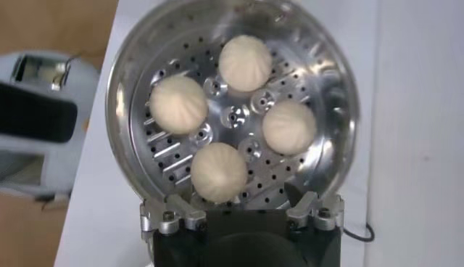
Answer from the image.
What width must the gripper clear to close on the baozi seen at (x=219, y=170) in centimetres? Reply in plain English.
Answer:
Width-wise, the baozi seen at (x=219, y=170) comes in at 6.9 centimetres.
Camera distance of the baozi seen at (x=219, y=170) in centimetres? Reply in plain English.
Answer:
The depth of the baozi seen at (x=219, y=170) is 28.2 centimetres.
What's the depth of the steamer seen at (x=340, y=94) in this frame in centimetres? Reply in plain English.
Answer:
The estimated depth of the steamer seen at (x=340, y=94) from the camera is 31.0 centimetres.
